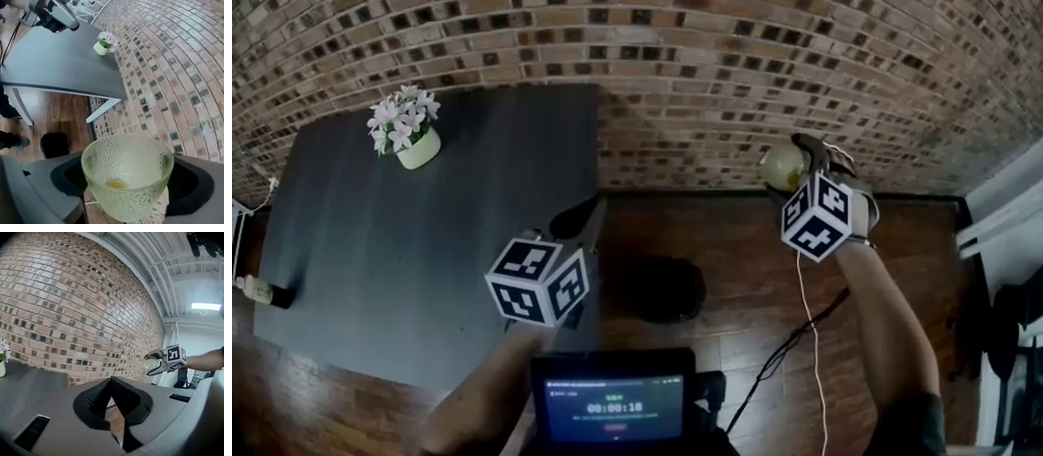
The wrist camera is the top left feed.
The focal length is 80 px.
- Distance from pixel [81, 125] to pixel [179, 107] in mm? Format: JSON
- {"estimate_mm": 1118}
- Determine the distance from pixel [64, 132] to pixel [106, 129]. [mm] Format: JSON
- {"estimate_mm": 521}
- Is pixel [81, 125] set back farther from the camera than pixel [179, 107]? Format: JSON
- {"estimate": true}
- Now find how far pixel [99, 51] is from pixel [130, 143]. [mm] Format: JSON
- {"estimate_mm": 799}
